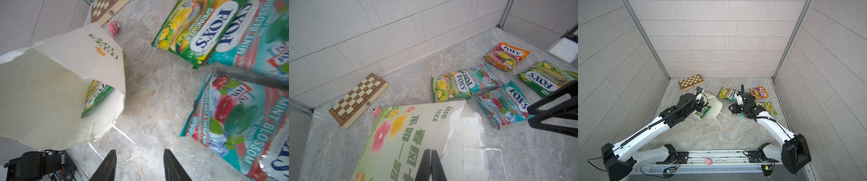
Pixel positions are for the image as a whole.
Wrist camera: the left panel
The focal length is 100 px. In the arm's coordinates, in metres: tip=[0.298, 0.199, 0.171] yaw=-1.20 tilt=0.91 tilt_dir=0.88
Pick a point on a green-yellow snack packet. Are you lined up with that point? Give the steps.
Green-yellow snack packet: at (97, 97)
Spot straight below the gripper: (176, 140)
Gap right in the picture ≈ -0.178 m
Gap up in the picture ≈ 0.102 m
Picture right, in the arm's axes = (cos(yaw), sin(yaw)) = (cos(-1.20), sin(-1.20)) = (0.362, -0.932)
Picture up, in the arm's axes = (-sin(yaw), cos(yaw)) = (0.932, 0.362)
Move = gap right · picture right + gap up · picture up = -0.178 · (0.362, -0.932) + 0.102 · (0.932, 0.362) = (0.031, 0.203) m
Target = tip + move = (0.298, 0.199) + (0.031, 0.203) = (0.329, 0.402) m
Distance to move = √(0.031² + 0.203²) = 0.205 m
Lined up (within 0.02 m)? 0.205 ≥ 0.02, so no
